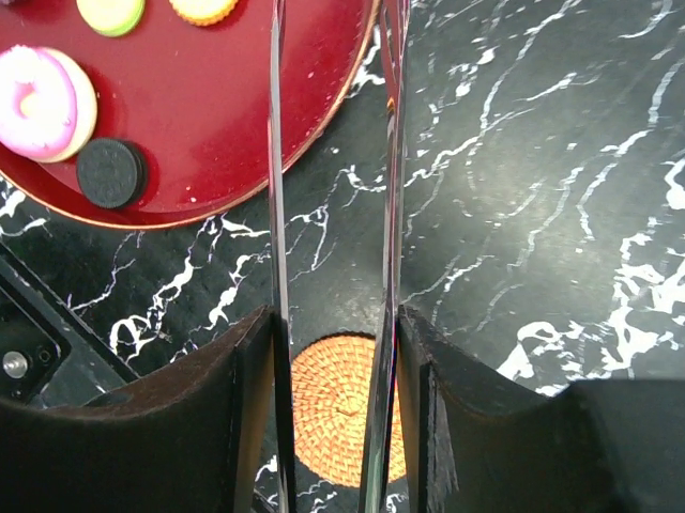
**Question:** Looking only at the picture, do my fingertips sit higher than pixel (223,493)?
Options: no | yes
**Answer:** yes

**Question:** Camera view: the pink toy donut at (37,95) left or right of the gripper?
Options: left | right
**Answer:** left

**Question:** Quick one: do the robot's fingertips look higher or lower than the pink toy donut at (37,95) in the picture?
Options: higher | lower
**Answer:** lower

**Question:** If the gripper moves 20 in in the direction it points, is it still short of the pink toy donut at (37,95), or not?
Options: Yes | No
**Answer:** No

